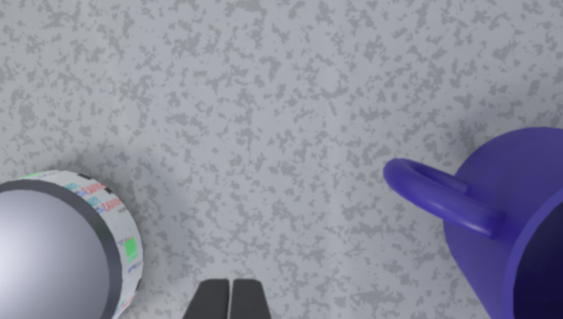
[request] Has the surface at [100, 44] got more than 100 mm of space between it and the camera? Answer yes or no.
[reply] Yes
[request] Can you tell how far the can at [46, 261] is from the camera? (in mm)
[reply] 241
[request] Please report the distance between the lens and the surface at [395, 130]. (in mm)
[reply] 249
